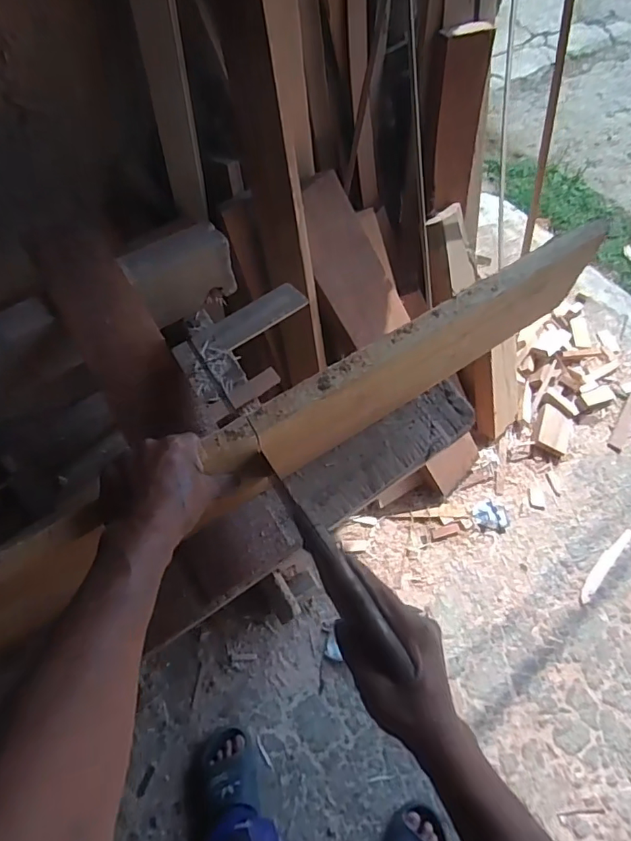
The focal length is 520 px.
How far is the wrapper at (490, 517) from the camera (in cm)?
134.6
